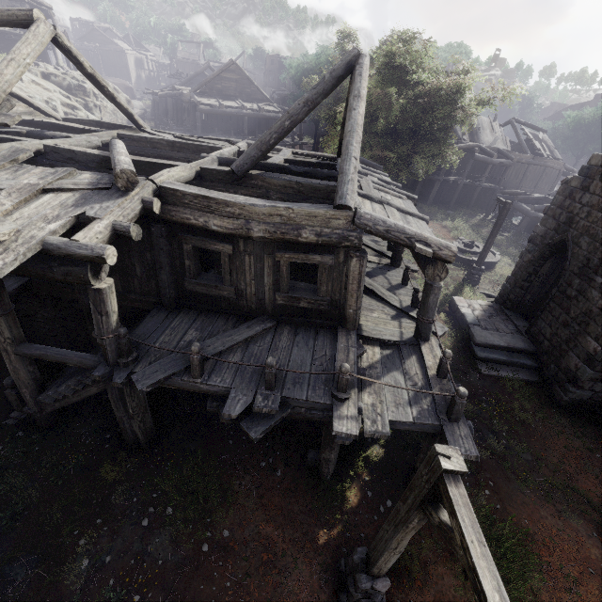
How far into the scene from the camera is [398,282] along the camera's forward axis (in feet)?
35.4

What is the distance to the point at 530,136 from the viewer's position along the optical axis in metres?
32.8

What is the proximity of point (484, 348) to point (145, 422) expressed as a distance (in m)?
12.3

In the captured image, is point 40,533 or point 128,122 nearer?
point 40,533

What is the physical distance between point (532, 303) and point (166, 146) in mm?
17285

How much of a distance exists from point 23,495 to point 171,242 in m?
6.29

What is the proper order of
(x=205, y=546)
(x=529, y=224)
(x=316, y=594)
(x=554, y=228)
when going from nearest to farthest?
(x=316, y=594)
(x=205, y=546)
(x=554, y=228)
(x=529, y=224)

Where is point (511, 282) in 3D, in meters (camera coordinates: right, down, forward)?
(9.97, -0.87, 14.28)

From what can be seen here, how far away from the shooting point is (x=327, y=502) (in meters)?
7.27

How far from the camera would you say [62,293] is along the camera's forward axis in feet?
27.1

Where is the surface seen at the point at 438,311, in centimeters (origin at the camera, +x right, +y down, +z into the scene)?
(680, 53, 1484)

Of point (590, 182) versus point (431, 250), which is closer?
point (431, 250)

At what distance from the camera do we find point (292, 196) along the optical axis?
8.77 meters

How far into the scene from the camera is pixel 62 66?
2703 cm

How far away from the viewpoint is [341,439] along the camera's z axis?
572 cm

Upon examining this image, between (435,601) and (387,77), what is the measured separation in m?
24.6

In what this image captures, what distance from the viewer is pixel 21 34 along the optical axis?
27.9 m

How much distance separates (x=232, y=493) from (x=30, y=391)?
17.3 feet

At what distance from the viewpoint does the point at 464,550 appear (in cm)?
285

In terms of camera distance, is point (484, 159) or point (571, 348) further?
point (484, 159)

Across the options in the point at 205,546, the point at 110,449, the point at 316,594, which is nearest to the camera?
the point at 316,594

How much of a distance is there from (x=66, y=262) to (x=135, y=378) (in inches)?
97.9

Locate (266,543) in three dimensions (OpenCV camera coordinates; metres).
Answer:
(-0.73, 5.14, 6.39)
